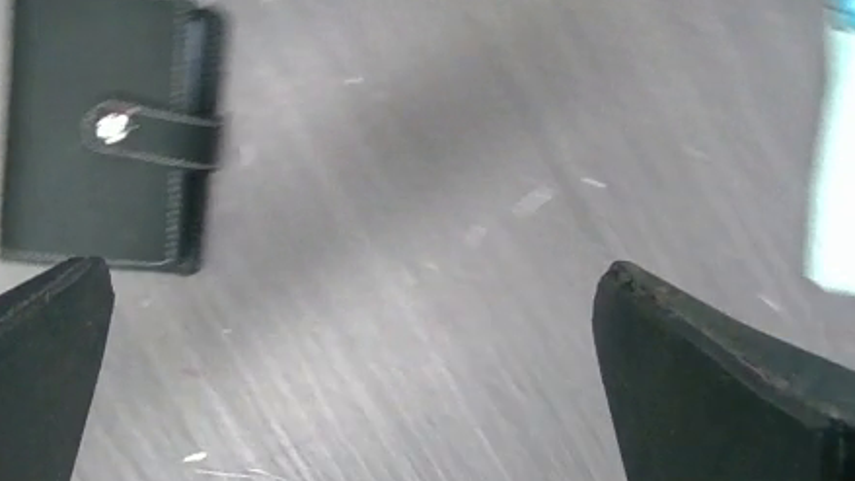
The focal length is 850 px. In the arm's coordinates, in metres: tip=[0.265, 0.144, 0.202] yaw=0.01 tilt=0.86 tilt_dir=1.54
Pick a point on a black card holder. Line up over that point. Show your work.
Black card holder: pixel (115, 43)
Where the gripper would land: (331, 212)
Gap right in the picture ≈ -0.077 m
Gap up in the picture ≈ 0.063 m
Picture right, in the arm's axes = (cos(yaw), sin(yaw)) = (cos(0.01), sin(0.01)) = (1.000, 0.010)
Picture up, in the arm's axes = (-sin(yaw), cos(yaw)) = (-0.010, 1.000)
Move = gap right × picture right + gap up × picture up = -0.077 × (1.000, 0.010) + 0.063 × (-0.010, 1.000) = (-0.078, 0.062) m
Goal = tip + move = (0.265, 0.144) + (-0.078, 0.062) = (0.187, 0.206) m
Length of the move = √((-0.078)² + 0.062²) = 0.100 m
Lined up before the move (within 0.02 m)? 0.100 ≥ 0.02, so no
